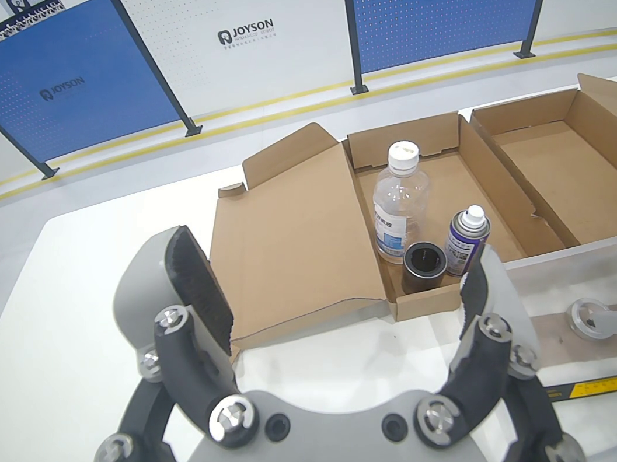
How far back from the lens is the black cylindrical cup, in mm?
Approx. 343 mm.
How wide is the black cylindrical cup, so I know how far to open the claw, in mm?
Approx. 47 mm.
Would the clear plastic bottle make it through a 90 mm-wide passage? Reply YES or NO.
YES.
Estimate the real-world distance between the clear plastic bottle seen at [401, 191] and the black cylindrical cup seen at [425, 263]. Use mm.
Approx. 101 mm.
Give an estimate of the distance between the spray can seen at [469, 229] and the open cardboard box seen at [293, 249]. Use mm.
Approx. 238 mm.
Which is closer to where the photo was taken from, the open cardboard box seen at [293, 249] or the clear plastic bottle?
The clear plastic bottle.
